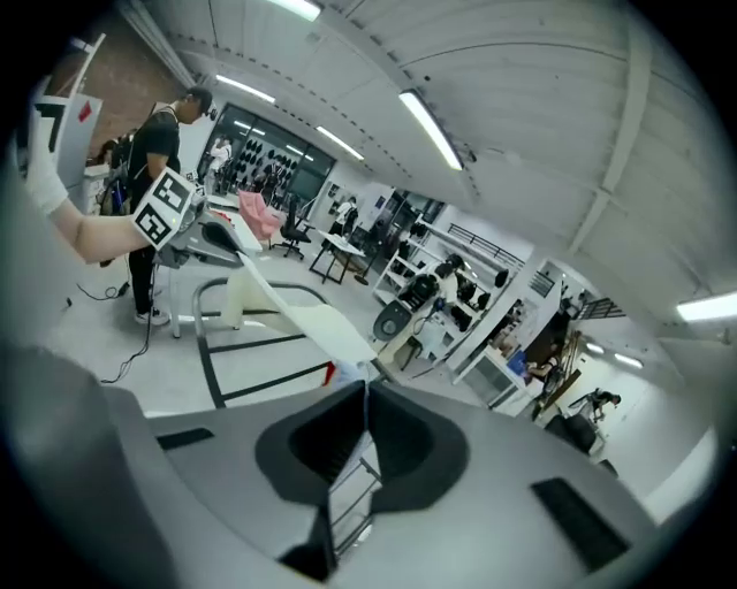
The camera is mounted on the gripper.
(1) camera to the spot at column 358, row 136 distance pls
1) 2.87 meters 2) 1.63 meters 3) 0.53 meters 4) 0.93 meters
Solution: 1)
(2) How far away from the viewer does the spot at column 347, row 265 sit?
1) 3.21 meters 2) 6.55 meters
Solution: 1)
(3) What's the camera's distance to the spot at column 334, row 281?
1) 3.31 meters 2) 6.07 meters
Solution: 1)
(4) So how far away from us is the spot at column 425, row 298 in this picture?
1) 1.59 meters 2) 3.03 meters
Solution: 1)
(5) How far does the camera sit from the spot at column 245, row 182?
1) 3.61 meters 2) 9.76 meters 3) 5.94 meters 4) 16.05 meters
Solution: 1)
(6) Camera-wise, the spot at column 493, row 217 or the spot at column 442, row 299, which is closer?
1) the spot at column 442, row 299 2) the spot at column 493, row 217
Solution: 1)
